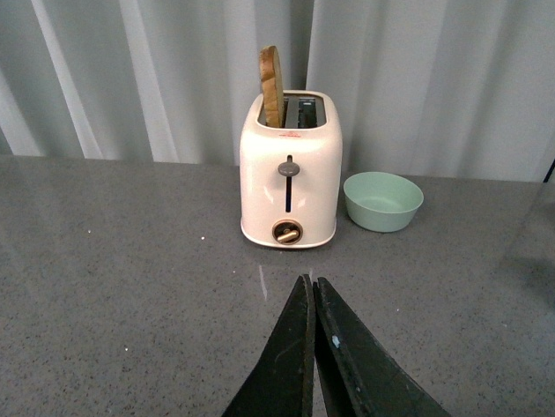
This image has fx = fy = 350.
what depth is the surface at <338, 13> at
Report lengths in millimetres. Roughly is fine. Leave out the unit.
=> 529
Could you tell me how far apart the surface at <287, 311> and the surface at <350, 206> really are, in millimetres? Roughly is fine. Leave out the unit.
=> 464
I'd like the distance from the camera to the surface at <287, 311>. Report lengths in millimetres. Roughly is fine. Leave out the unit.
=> 81
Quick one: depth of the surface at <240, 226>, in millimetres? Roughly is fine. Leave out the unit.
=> 540
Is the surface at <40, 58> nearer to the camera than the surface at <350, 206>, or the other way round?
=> surface at <350, 206>
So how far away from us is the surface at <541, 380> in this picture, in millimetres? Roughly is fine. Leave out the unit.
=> 332
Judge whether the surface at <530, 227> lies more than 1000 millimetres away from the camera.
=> no
